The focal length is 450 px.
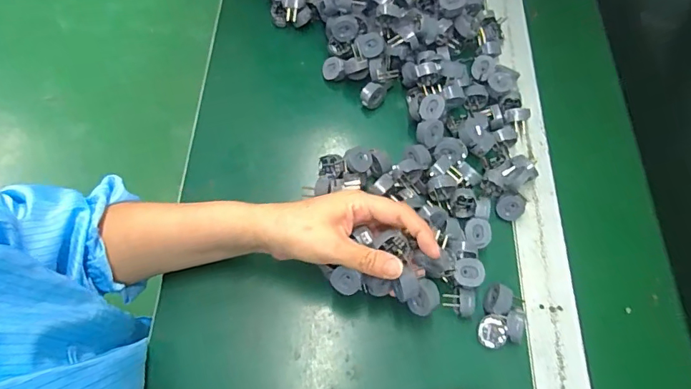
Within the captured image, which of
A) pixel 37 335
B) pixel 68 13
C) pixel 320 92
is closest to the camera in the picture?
pixel 37 335

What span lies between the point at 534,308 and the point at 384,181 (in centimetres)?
18.9

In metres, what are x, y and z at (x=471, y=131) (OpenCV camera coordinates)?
(0.134, -0.067, 0.481)

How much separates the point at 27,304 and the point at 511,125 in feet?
1.511

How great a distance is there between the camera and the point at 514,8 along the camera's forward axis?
0.608 meters

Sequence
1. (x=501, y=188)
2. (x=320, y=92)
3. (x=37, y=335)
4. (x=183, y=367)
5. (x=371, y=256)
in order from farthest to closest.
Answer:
(x=320, y=92)
(x=501, y=188)
(x=183, y=367)
(x=371, y=256)
(x=37, y=335)

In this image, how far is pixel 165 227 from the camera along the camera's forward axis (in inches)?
15.19

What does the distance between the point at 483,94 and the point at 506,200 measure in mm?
132

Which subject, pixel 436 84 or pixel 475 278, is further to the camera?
pixel 436 84

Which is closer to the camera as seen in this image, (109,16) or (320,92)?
(320,92)

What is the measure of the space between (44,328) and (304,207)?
0.621 feet

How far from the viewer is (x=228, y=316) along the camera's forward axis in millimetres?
419

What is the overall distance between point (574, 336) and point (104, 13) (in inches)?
65.48

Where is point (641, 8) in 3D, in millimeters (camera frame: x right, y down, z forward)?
(582, -366, 893)

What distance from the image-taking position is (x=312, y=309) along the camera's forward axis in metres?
0.426

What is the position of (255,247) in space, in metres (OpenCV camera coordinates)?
(-0.078, 0.046, 0.390)

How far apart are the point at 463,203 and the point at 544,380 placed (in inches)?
6.92

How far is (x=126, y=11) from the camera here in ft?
5.019

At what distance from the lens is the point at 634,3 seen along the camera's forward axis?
0.895 meters

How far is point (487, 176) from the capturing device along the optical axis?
475mm

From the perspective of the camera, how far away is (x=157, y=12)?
1537mm

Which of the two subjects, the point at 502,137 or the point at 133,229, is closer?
the point at 133,229

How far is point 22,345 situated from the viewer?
257 mm
